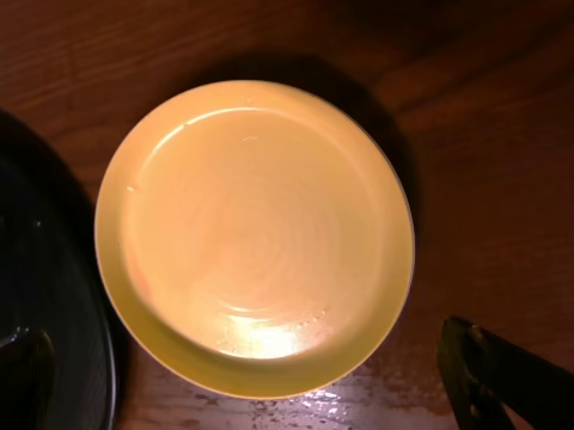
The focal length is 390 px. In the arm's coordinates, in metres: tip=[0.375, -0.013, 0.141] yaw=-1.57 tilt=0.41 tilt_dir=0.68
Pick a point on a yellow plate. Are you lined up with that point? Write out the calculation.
Yellow plate: at (255, 231)
Where the gripper would land: (298, 246)
Gap right in the picture ≈ -0.027 m
Gap up in the picture ≈ 0.008 m
Picture right, in the arm's axes = (cos(yaw), sin(yaw)) = (cos(-1.57), sin(-1.57)) = (0.001, -1.000)
Picture up, in the arm's axes = (-sin(yaw), cos(yaw)) = (1.000, 0.001)
Move = gap right × picture right + gap up × picture up = -0.027 × (0.001, -1.000) + 0.008 × (1.000, 0.001) = (0.008, 0.027) m
Target = tip + move = (0.375, -0.013) + (0.008, 0.027) = (0.383, 0.014) m
Length of the move = √(0.008² + 0.027²) = 0.028 m
Lined up (within 0.02 m)? 0.028 ≥ 0.02, so no
